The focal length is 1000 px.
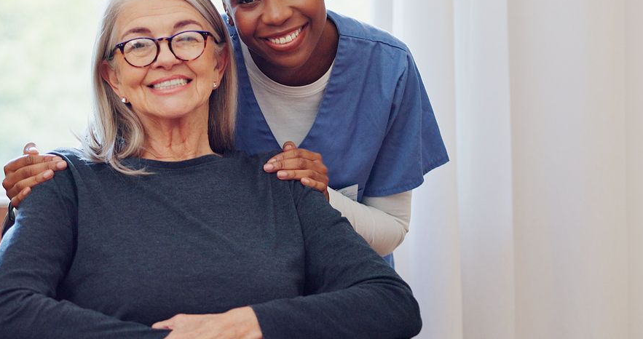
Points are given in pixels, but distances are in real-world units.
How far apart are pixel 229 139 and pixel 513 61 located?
92 cm

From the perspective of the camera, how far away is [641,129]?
254cm

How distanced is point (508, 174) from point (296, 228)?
863mm

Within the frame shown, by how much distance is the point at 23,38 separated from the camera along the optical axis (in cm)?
234

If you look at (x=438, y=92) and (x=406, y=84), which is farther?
(x=438, y=92)

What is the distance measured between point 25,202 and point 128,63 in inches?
11.3

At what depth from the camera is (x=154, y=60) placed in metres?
1.62

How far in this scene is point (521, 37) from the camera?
2.43m

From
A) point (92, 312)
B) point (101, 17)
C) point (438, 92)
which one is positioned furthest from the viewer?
point (438, 92)

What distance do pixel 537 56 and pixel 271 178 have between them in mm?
996

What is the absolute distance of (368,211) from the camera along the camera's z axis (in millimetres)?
1814

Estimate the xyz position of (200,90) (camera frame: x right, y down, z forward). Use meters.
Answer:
(-0.20, -0.13, 1.65)

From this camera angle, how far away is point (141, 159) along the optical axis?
65.0 inches

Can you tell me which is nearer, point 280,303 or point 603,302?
point 280,303

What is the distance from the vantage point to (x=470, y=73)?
92.9 inches

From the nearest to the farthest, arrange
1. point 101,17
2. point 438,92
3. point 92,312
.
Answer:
1. point 92,312
2. point 101,17
3. point 438,92

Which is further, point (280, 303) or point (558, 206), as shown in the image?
point (558, 206)

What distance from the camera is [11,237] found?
4.80 feet

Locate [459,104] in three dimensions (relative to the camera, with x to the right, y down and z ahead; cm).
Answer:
(32, -15, 238)

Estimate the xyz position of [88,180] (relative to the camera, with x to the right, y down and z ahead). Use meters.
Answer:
(-0.37, 0.02, 1.58)

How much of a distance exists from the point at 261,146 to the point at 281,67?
0.51 ft

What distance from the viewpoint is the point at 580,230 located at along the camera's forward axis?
93.9 inches

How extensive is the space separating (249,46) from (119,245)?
506 millimetres
